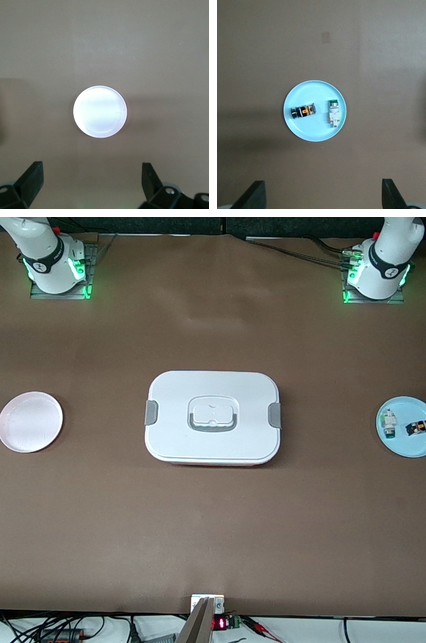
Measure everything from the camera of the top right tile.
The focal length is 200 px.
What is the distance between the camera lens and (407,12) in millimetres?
543

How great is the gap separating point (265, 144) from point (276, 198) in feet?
0.616

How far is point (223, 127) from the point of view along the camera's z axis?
24.57 inches

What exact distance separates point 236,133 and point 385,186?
580 millimetres

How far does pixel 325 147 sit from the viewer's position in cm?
61.9

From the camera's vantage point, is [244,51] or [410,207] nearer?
[410,207]

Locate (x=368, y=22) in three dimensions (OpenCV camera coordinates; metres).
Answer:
(0.135, -0.232, 0.554)

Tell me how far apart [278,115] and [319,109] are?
0.125m

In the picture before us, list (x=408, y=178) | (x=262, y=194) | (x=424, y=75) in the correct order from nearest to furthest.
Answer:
(x=262, y=194)
(x=424, y=75)
(x=408, y=178)

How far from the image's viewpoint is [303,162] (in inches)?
24.79

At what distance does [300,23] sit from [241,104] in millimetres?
294

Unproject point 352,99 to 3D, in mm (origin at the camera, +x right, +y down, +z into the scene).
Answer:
(93, -14, 591)

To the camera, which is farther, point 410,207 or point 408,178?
point 408,178

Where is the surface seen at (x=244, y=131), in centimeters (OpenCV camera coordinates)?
(-23.4, 8.2, 62.3)

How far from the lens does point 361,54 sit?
568 millimetres

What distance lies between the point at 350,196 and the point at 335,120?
0.278 meters

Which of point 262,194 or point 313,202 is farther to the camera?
point 313,202

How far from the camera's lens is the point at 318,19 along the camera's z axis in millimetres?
560

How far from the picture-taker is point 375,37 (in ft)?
1.833

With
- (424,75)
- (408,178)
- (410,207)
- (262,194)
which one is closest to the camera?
(410,207)

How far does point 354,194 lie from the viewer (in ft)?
2.093

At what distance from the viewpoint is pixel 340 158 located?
62.2 centimetres

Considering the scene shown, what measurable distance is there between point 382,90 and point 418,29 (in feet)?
0.663
